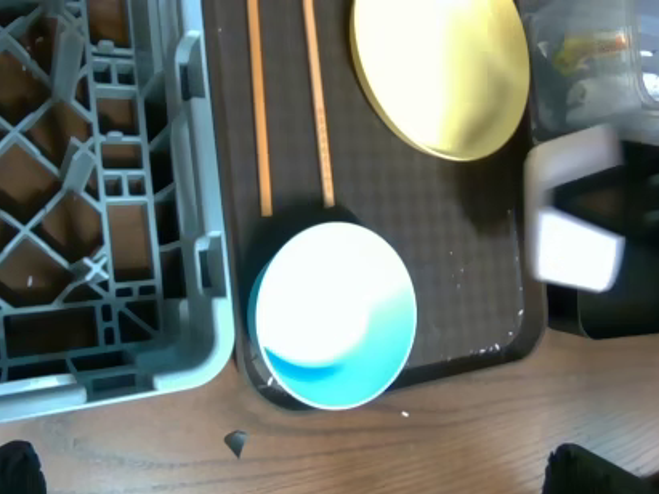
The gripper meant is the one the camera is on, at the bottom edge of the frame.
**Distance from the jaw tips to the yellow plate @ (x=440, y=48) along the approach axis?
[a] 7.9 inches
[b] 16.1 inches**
[b]

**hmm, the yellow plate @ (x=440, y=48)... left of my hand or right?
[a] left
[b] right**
[b]

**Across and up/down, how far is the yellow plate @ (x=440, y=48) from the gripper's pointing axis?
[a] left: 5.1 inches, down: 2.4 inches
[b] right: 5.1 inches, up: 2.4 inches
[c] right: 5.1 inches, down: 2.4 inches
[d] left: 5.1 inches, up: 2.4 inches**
[b]

